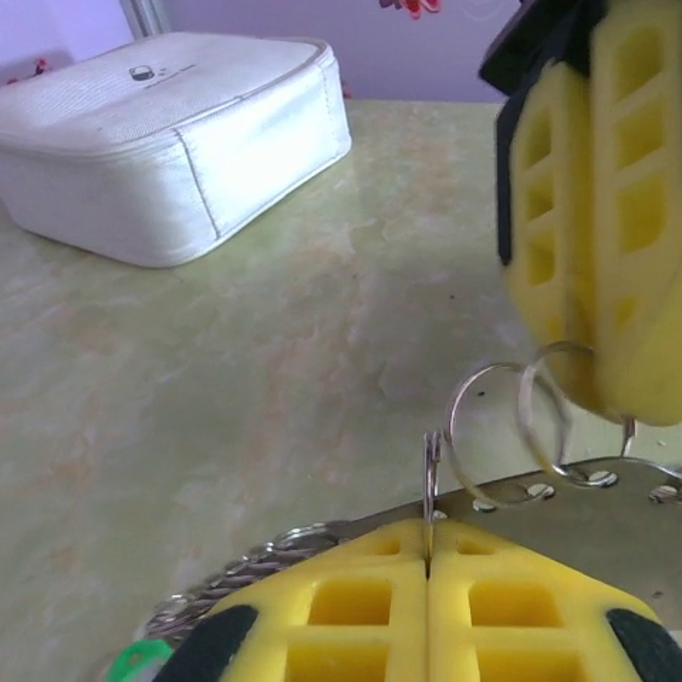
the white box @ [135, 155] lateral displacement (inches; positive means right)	-7.5
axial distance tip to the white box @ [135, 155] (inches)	11.6
